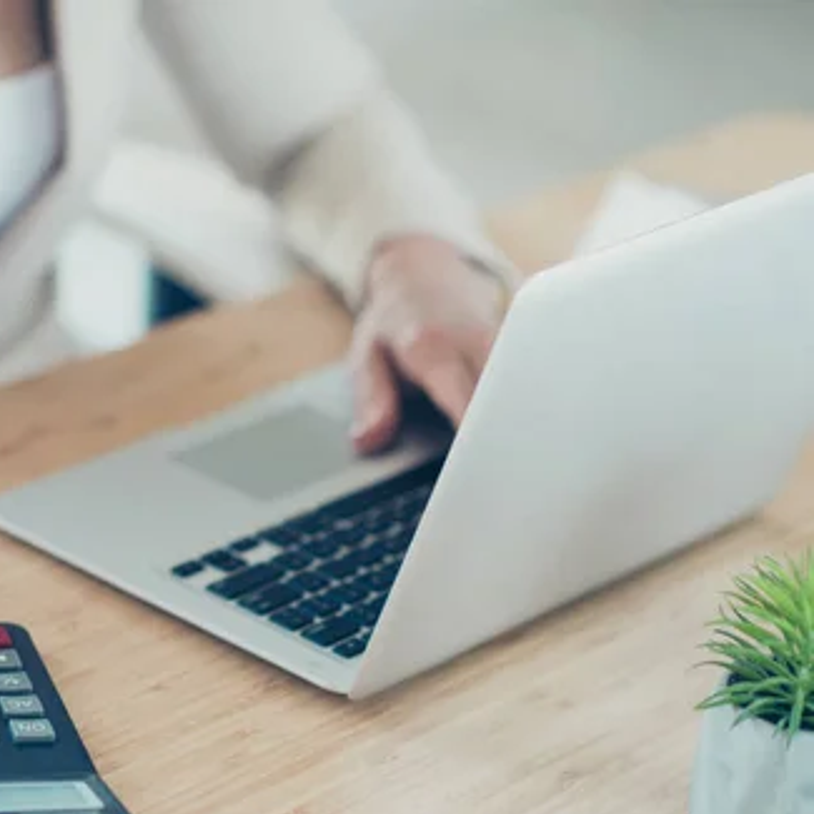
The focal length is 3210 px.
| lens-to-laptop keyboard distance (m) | 1.41 |
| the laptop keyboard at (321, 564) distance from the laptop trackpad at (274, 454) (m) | 0.13 |
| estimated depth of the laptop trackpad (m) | 1.52 |
